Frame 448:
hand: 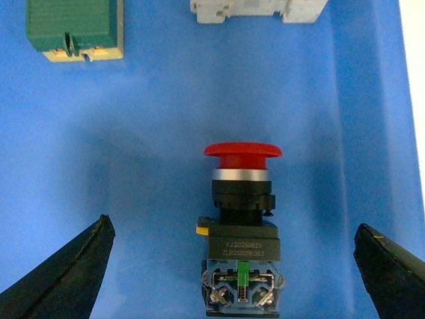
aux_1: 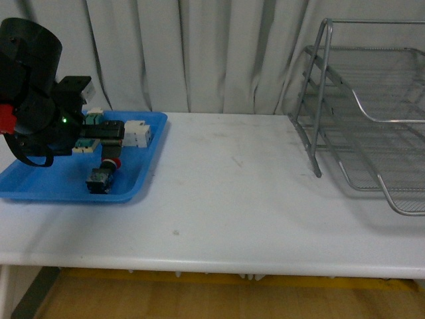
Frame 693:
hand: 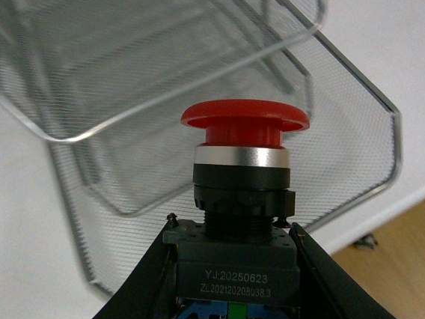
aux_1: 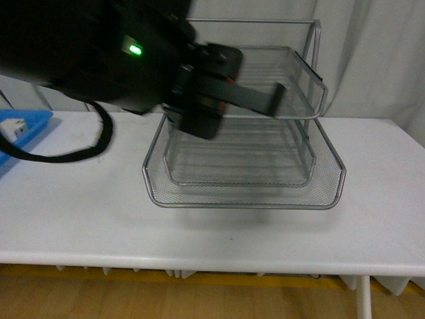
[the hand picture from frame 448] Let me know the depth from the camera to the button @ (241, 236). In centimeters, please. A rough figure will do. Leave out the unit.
13

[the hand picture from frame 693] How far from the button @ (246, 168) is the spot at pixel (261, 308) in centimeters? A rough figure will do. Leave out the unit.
4

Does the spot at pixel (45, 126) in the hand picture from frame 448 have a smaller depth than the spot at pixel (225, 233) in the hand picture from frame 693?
No.

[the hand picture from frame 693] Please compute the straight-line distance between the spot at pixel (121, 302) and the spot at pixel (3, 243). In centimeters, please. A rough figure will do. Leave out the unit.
36

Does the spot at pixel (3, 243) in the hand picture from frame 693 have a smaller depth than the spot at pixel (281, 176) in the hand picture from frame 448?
No.

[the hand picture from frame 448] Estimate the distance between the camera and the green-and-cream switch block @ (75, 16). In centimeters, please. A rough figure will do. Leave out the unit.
15

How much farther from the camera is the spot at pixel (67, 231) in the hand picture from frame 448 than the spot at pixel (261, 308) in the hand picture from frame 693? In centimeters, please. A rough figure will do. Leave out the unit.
9

